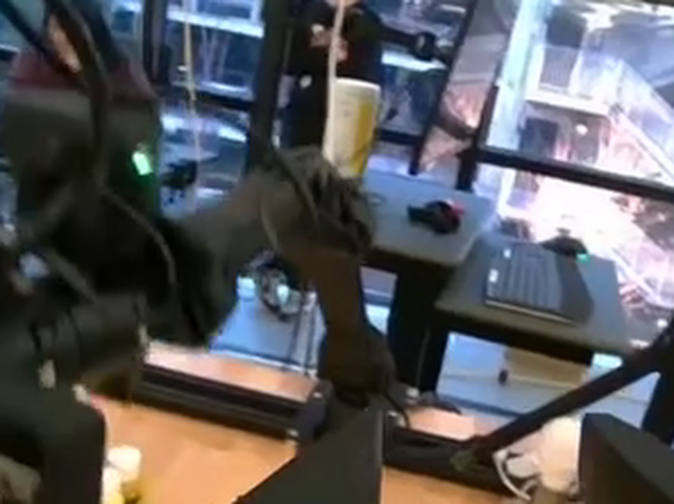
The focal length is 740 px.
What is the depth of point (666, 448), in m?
0.092
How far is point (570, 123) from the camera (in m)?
3.573
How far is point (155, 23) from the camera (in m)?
3.436
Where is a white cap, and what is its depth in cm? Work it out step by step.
Location: (552, 452)
Endpoints: (556, 491), (560, 418)
Size in the image = √((560 − 556)² + (491 − 418)²) = 73 px
True size ≈ 7.9 cm
Depth = focal length × true size ÷ size in the image = 740 × 7.9 ÷ 73 = 80.1 cm
